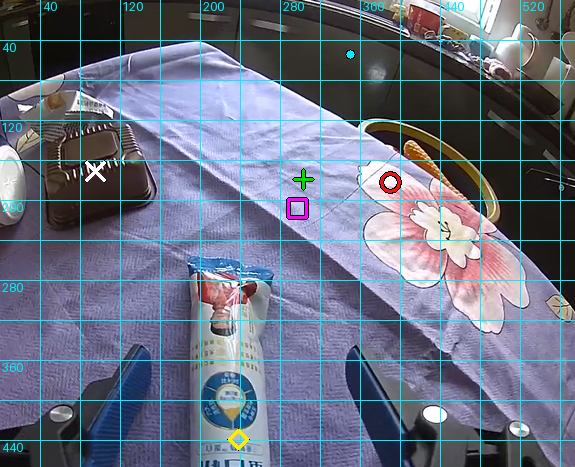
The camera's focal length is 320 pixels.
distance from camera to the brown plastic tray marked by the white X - 14.4 cm.
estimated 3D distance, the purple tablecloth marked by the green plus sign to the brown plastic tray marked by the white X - 13.2 cm.
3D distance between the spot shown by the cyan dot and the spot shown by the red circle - 56.6 cm.
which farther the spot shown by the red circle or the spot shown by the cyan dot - The spot shown by the cyan dot.
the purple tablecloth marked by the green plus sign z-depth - 21.8 cm.
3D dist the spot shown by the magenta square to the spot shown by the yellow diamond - 13.9 cm.
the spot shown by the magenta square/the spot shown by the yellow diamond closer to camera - The spot shown by the yellow diamond.
